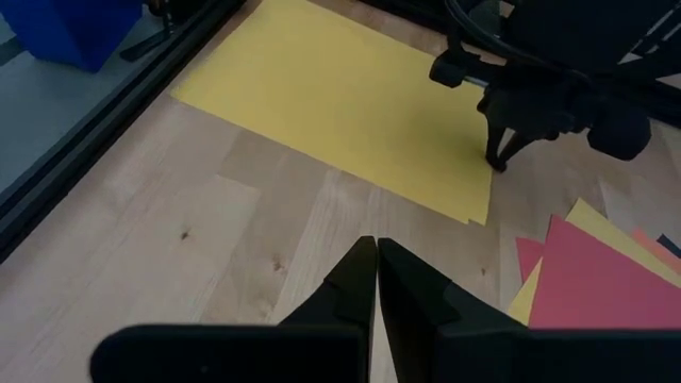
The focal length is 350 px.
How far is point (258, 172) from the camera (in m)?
0.30
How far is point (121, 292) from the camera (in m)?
0.22
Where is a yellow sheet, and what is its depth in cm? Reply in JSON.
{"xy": [309, 79], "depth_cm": 37.7}
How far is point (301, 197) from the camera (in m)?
0.29
